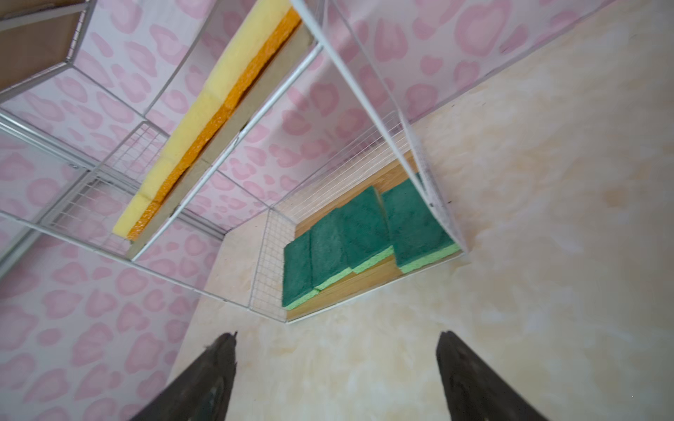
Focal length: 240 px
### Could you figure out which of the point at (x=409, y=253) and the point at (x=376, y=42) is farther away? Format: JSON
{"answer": "point at (x=376, y=42)"}

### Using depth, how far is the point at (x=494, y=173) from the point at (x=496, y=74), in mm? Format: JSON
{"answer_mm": 180}

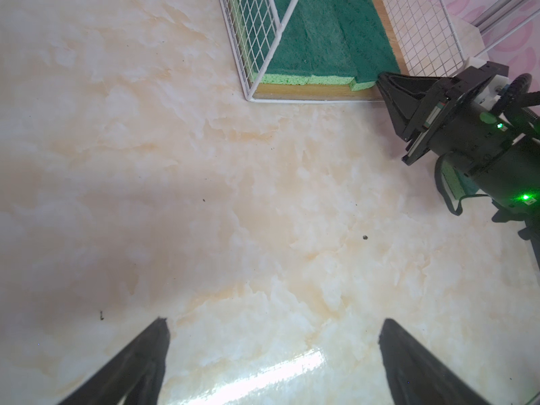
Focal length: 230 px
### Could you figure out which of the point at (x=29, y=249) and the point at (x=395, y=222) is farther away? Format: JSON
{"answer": "point at (x=395, y=222)"}

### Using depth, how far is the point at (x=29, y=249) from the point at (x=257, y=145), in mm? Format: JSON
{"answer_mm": 192}

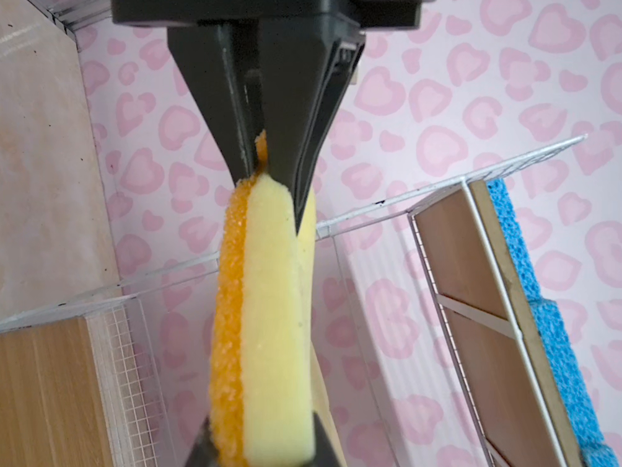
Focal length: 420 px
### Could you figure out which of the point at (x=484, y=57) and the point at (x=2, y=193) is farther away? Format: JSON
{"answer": "point at (x=484, y=57)"}

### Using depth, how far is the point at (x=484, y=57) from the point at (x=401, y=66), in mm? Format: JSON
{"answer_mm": 121}

